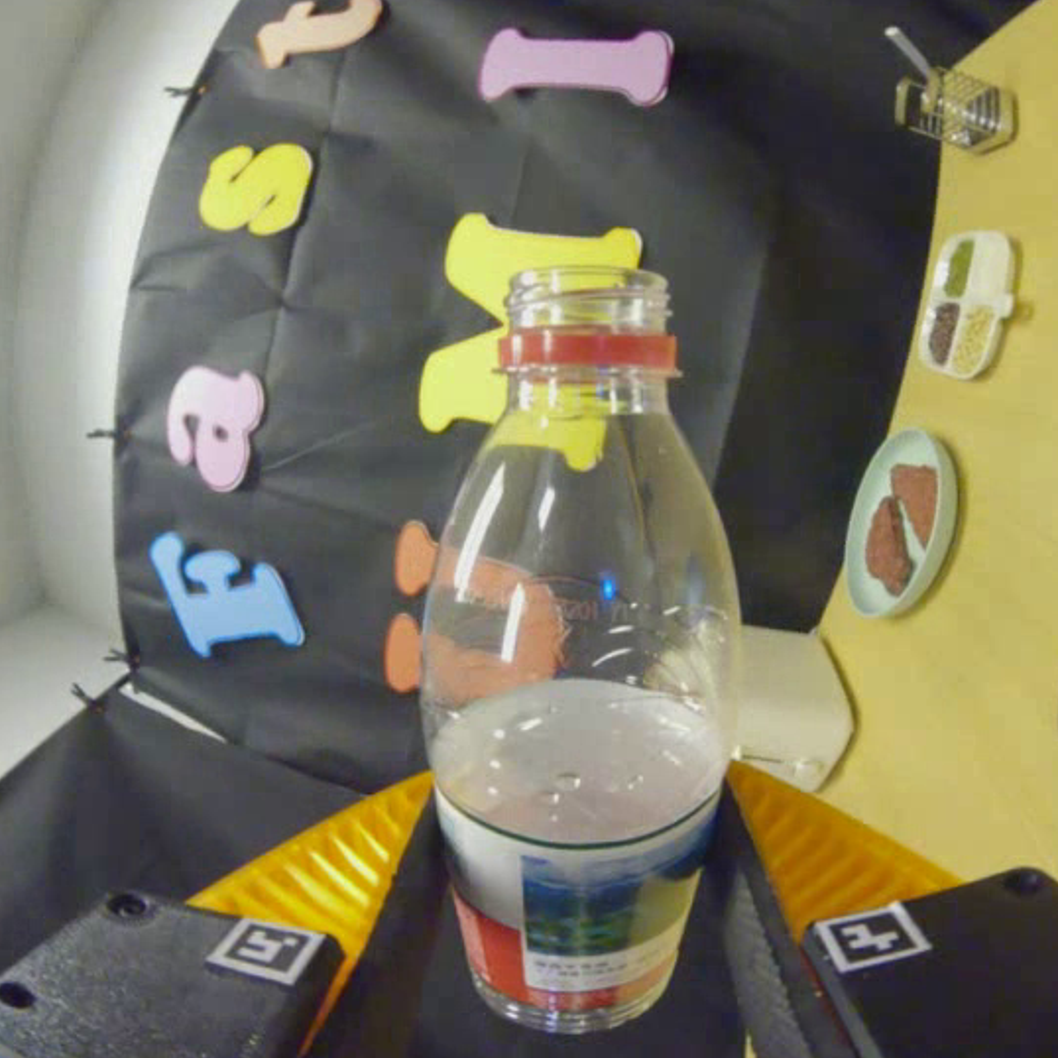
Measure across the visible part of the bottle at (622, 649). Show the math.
Actual size ≈ 5.5 cm
Opposite edges: (423, 649), (736, 649)
Size in pixels = 736 − 423 = 313 px
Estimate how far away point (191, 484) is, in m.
0.98
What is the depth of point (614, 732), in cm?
9.9
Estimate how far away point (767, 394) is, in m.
0.75
